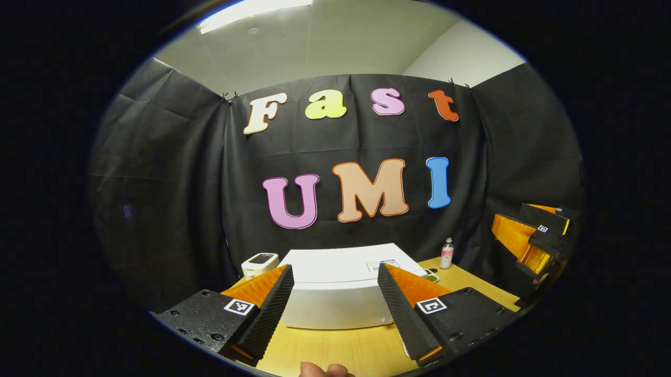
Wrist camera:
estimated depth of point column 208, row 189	740 mm
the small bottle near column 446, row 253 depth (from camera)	604 mm
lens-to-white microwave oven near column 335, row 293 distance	318 mm
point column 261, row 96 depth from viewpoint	888 mm
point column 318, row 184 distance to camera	816 mm
